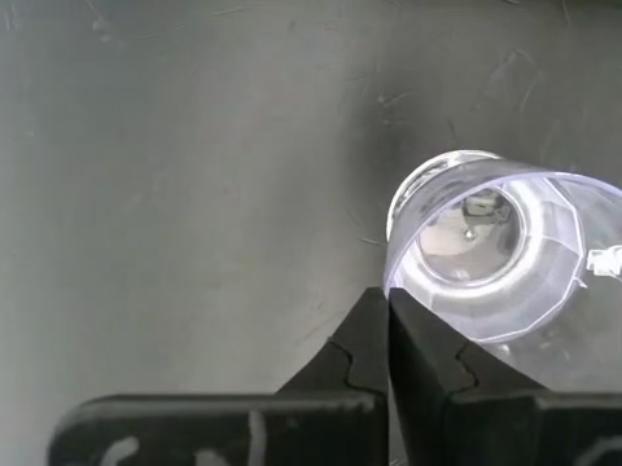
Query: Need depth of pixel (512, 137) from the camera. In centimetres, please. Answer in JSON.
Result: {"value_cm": 17.0}
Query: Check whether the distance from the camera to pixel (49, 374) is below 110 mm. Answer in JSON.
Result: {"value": false}
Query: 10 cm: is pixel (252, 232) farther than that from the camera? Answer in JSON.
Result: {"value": true}
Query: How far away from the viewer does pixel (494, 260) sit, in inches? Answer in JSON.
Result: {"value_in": 7.0}
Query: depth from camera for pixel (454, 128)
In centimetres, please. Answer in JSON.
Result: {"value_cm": 17.3}
